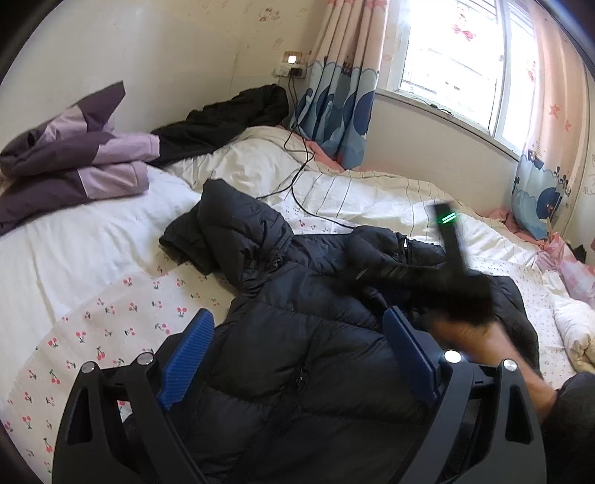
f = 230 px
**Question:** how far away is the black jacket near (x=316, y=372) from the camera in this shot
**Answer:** 20.7 cm

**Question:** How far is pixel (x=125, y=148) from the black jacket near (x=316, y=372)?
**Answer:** 44.7 cm

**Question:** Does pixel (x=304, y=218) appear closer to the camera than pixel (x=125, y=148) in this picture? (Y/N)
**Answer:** N

